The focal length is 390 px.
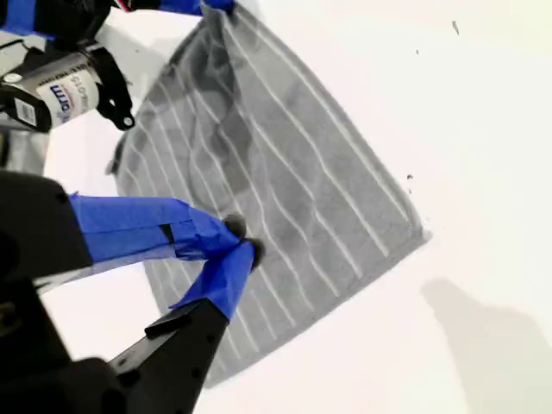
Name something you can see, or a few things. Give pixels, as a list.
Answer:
- silver motor (51,85)

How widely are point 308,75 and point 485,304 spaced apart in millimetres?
178

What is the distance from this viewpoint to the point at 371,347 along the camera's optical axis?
9.60 inches

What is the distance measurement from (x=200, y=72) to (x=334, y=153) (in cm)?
16.5

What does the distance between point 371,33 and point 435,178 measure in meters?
0.097

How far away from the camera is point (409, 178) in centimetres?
22.3

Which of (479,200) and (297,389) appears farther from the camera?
(297,389)

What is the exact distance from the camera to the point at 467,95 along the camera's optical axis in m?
0.201

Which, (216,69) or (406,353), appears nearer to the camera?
(406,353)

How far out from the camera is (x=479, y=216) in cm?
19.9

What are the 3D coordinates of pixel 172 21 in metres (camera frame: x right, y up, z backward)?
(-0.108, 0.186, -0.395)

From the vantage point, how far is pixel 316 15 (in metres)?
0.264

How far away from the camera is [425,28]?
0.704 feet

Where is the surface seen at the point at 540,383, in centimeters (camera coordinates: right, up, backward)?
(12.3, -8.4, -18.3)

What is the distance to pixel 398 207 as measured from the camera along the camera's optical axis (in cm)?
22.6

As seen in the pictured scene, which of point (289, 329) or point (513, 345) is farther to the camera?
point (289, 329)

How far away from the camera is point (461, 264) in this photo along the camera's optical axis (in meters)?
0.206
